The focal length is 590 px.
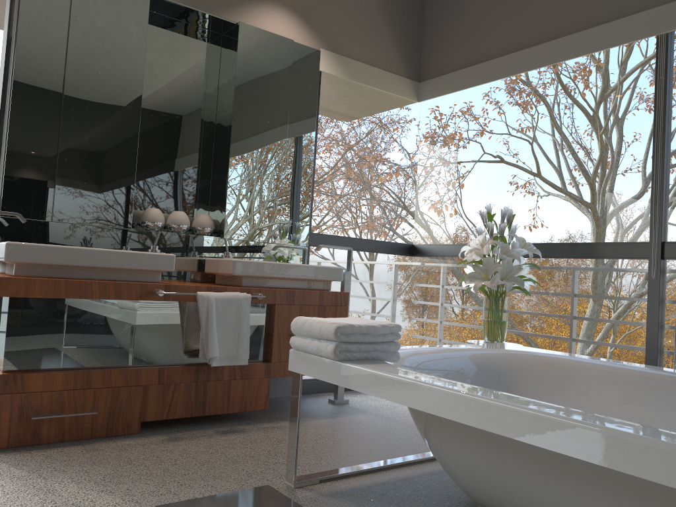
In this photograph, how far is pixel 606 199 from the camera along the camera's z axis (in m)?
15.7

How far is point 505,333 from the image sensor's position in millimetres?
3237

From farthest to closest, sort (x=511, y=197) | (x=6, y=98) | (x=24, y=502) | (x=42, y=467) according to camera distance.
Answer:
(x=511, y=197)
(x=6, y=98)
(x=42, y=467)
(x=24, y=502)

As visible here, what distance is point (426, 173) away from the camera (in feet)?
46.0

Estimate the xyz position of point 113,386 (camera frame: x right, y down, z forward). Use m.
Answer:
(-1.03, 0.63, 2.68)

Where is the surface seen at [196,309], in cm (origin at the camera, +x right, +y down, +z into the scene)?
(-72, 31, 297)

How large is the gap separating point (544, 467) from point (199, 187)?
8.78 ft

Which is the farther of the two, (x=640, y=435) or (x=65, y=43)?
(x=65, y=43)

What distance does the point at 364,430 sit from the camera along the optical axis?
3067 millimetres

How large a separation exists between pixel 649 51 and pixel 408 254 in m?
2.95

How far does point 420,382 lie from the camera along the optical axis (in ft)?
5.59

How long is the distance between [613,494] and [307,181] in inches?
110

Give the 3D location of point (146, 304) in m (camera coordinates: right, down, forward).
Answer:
(-0.92, 0.27, 2.82)

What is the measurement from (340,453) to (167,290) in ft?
3.68

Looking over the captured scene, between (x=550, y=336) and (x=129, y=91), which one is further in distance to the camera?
(x=550, y=336)

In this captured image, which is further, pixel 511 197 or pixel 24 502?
pixel 511 197

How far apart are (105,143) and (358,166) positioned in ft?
66.9

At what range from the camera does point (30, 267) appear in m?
2.57

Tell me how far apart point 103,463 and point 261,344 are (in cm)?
107

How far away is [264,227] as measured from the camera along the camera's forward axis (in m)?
3.67

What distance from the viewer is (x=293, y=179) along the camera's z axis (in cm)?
382

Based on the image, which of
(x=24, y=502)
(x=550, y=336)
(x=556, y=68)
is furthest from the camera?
(x=556, y=68)

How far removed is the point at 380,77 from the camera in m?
4.28
